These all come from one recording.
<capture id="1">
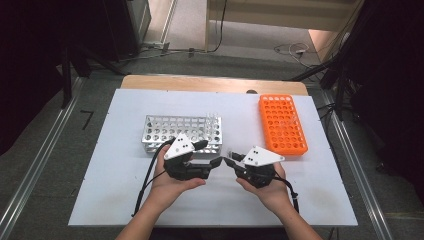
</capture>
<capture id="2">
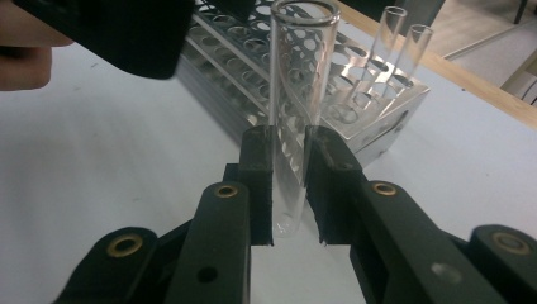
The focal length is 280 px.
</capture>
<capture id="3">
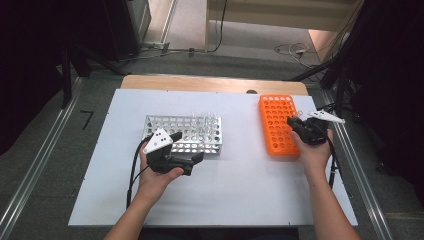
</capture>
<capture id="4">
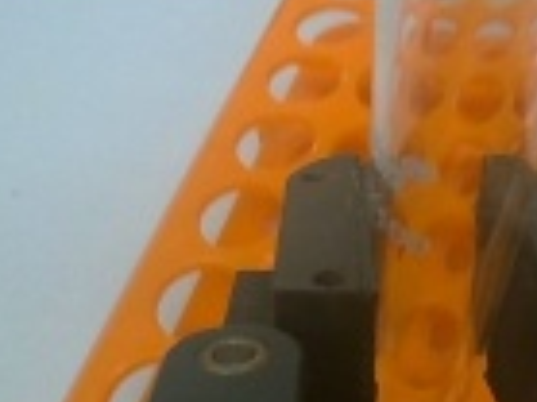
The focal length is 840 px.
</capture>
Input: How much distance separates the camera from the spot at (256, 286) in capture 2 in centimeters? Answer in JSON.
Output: {"estimate_cm": 17.2}
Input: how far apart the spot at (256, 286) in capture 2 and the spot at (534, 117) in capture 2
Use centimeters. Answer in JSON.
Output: {"estimate_cm": 43.4}
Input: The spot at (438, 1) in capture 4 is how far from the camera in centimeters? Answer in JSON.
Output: {"estimate_cm": 6.5}
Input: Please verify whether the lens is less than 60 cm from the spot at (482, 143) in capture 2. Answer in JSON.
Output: {"estimate": true}
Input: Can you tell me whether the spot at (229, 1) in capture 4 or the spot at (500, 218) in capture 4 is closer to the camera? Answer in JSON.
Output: {"estimate": "spot at (500, 218) in capture 4"}
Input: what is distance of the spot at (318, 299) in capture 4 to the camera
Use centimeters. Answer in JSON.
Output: {"estimate_cm": 7.7}
